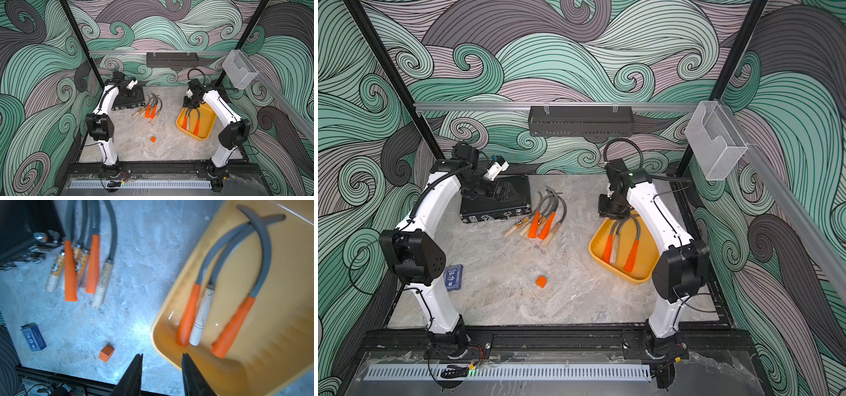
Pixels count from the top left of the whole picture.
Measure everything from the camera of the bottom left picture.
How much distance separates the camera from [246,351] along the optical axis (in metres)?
0.258

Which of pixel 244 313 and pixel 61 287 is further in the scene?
pixel 61 287

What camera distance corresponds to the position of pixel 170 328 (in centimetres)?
28.3

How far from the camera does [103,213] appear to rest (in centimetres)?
26.5

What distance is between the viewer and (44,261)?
0.340 metres

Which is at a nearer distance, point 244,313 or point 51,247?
point 244,313

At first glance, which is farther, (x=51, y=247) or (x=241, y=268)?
(x=51, y=247)

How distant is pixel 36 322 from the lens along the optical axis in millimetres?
417

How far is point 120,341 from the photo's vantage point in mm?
344

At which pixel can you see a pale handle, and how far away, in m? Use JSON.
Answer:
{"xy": [202, 316], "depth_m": 0.239}

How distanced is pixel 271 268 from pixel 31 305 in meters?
0.713

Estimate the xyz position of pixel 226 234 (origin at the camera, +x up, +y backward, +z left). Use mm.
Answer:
(112, -212, -127)

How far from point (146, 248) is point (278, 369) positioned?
1.143 feet

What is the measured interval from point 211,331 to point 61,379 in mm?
618

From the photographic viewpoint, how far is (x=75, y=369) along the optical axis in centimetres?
42.8

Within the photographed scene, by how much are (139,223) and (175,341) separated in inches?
10.71

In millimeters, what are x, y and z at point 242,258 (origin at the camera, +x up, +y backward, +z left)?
(71, -218, -163)

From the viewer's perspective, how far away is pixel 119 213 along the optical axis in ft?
0.842
